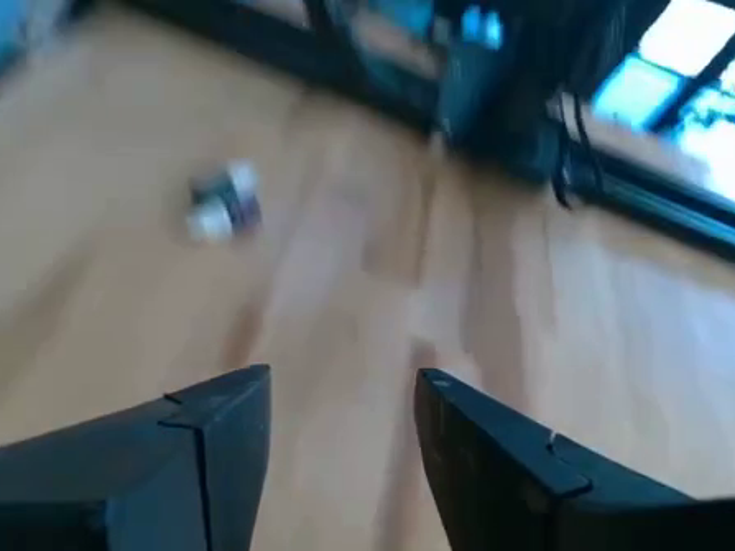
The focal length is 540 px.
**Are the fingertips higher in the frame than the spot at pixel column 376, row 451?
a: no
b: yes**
b

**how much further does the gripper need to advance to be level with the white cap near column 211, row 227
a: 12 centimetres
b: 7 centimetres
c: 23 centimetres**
c

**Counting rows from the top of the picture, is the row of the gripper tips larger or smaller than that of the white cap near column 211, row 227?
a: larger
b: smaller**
a

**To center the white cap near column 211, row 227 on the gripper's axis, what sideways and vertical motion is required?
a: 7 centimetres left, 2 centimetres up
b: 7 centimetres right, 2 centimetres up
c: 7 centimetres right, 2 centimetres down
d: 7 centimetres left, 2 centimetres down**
d

